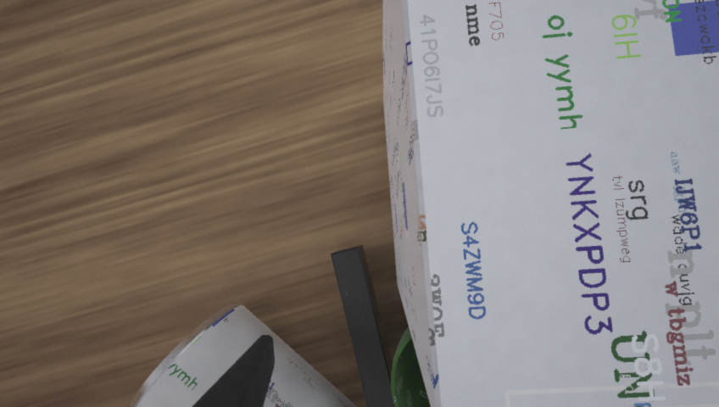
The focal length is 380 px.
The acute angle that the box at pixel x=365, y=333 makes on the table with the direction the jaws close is 76 deg.
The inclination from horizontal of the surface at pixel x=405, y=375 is 80 deg.
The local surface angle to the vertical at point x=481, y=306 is 90 deg.
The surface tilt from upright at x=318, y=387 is 10 deg.
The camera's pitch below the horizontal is 84 deg.
